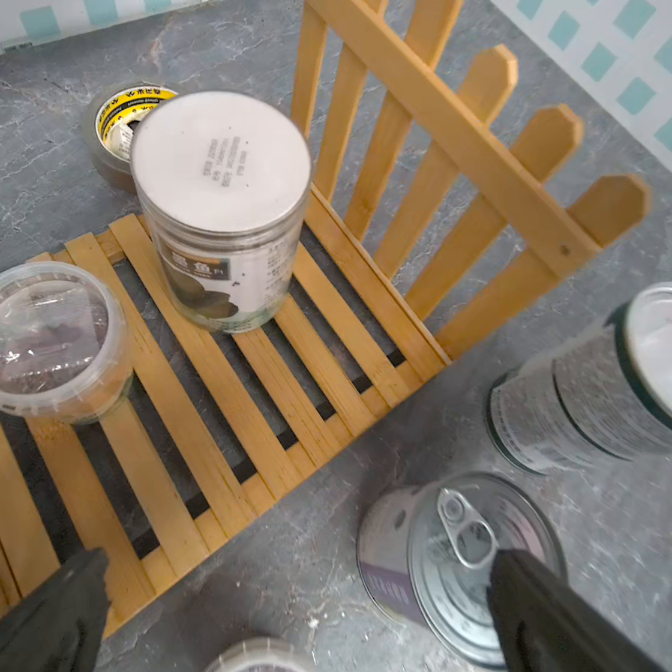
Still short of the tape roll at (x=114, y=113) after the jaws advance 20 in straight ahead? no
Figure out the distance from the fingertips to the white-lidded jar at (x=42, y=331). 159 mm
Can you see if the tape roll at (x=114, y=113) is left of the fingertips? yes
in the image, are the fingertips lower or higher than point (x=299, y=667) higher
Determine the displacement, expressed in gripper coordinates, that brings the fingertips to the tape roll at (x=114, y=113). 148 mm to the left, 101 mm up, 315 mm forward
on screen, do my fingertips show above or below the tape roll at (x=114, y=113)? below
